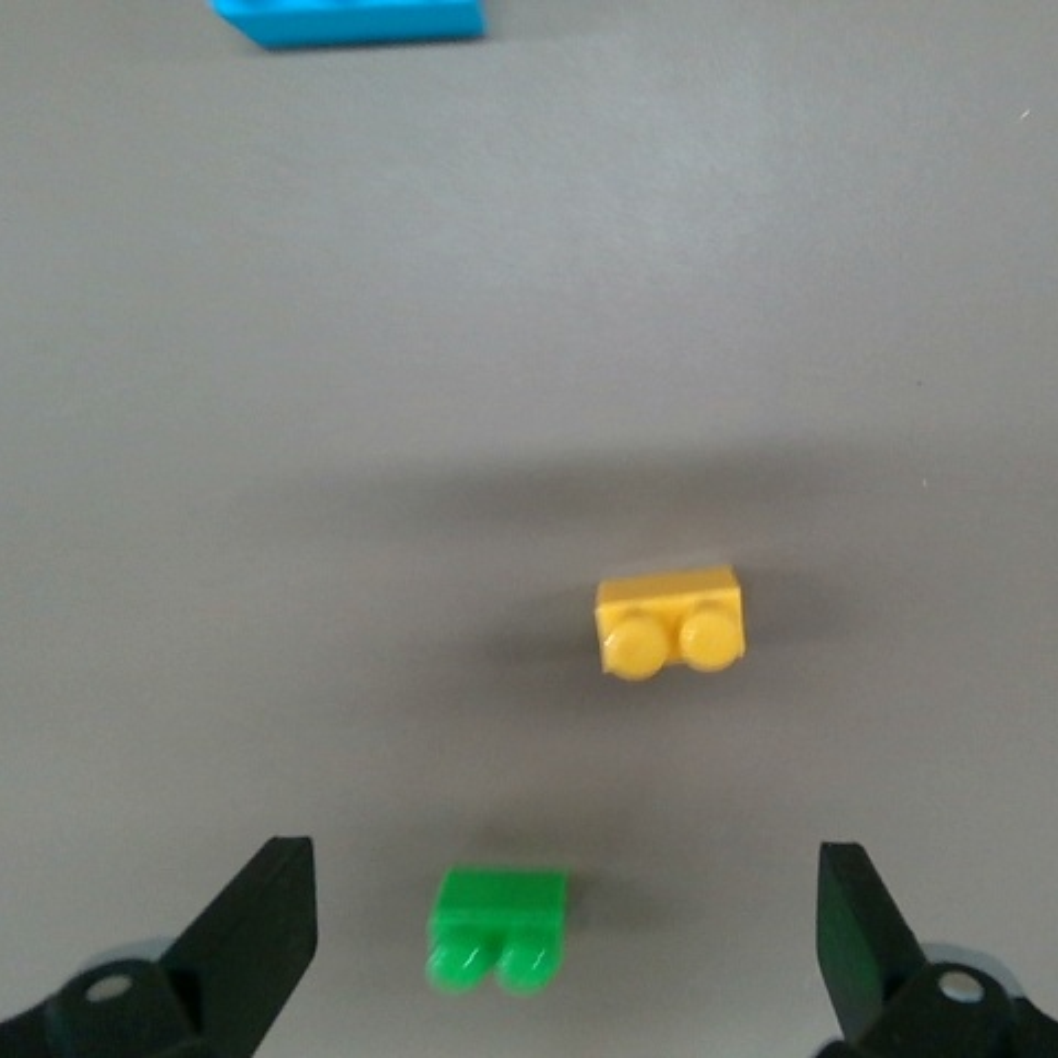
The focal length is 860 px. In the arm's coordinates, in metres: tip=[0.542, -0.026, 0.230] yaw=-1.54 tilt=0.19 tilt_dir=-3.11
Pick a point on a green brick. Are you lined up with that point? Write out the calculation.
Green brick: pixel (501, 926)
Where the gripper would land: (601, 528)
Gap right in the picture: about -0.052 m
Gap up in the picture: about -0.185 m
Picture right, in the arm's axes = (cos(yaw), sin(yaw)) = (cos(-1.54), sin(-1.54)) = (0.031, -1.000)
Picture up, in the arm's axes = (-sin(yaw), cos(yaw)) = (1.000, 0.031)
Move = gap right * picture right + gap up * picture up = -0.052 * (0.031, -1.000) + (-0.185) * (1.000, 0.031) = (-0.187, 0.046) m
New position = tip + move = (0.542, -0.026) + (-0.187, 0.046) = (0.355, 0.020) m
Length of the move = sqrt((-0.187)^2 + 0.046^2) = 0.193 m
Lined up (within 0.02 m)? 0.193 >= 0.02, so no
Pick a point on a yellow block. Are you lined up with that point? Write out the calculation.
Yellow block: pixel (673, 627)
Where the gripper would land: (601, 528)
Gap right in the picture: about 0.031 m
Gap up in the picture: about -0.034 m
Picture right, in the arm's axes = (cos(yaw), sin(yaw)) = (cos(-1.54), sin(-1.54)) = (0.031, -1.000)
Picture up, in the arm's axes = (-sin(yaw), cos(yaw)) = (1.000, 0.031)
Move = gap right * picture right + gap up * picture up = 0.031 * (0.031, -1.000) + (-0.034) * (1.000, 0.031) = (-0.033, -0.032) m
New position = tip + move = (0.542, -0.026) + (-0.033, -0.032) = (0.509, -0.058) m
Length of the move = sqrt((-0.033)^2 + (-0.032)^2) = 0.046 m
Lined up (within 0.02 m)? 0.046 >= 0.02, so no
